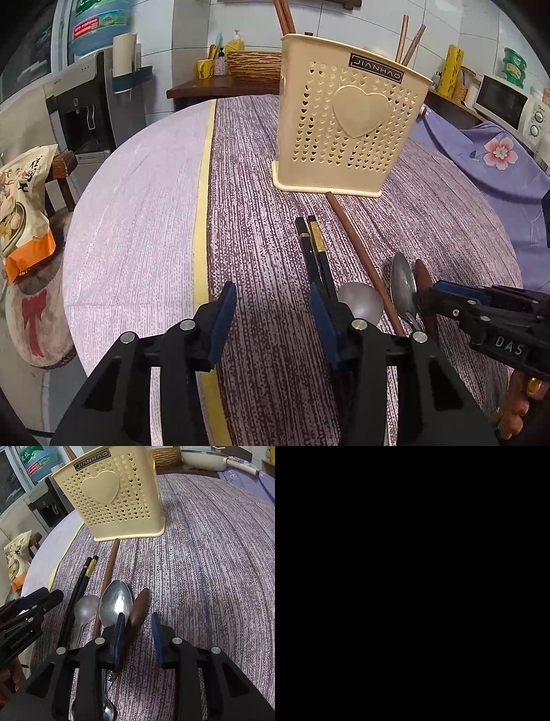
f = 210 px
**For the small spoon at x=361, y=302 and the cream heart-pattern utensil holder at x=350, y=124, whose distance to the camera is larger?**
the cream heart-pattern utensil holder

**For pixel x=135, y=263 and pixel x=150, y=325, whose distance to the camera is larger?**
pixel x=135, y=263

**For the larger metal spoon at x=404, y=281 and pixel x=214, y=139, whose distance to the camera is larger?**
pixel x=214, y=139

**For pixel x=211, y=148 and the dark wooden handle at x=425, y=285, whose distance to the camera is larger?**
pixel x=211, y=148

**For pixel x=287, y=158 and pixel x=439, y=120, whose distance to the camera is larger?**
pixel x=439, y=120

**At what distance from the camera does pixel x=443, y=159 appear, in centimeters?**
around 39.2cm

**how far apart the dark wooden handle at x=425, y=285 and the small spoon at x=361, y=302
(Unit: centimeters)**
around 6.4cm

